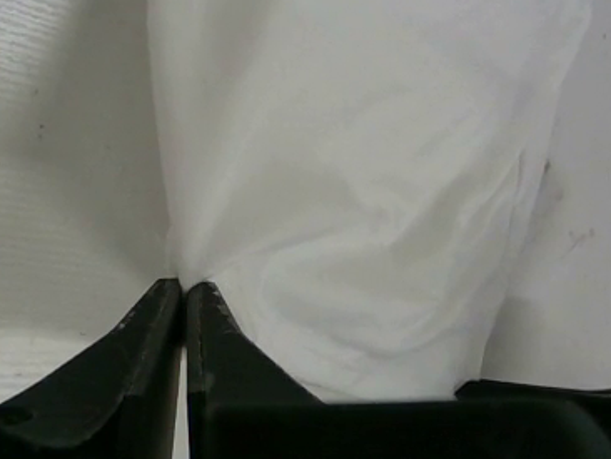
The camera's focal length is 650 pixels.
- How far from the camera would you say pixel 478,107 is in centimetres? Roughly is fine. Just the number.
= 36
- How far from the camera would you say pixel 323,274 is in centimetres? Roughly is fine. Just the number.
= 29
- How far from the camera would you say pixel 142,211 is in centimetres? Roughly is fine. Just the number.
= 23
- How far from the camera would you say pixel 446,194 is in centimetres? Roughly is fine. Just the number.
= 35
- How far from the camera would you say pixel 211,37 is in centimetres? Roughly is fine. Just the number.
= 23
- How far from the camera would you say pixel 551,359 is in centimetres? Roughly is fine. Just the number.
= 50
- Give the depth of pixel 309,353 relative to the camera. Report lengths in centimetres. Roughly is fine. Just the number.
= 29
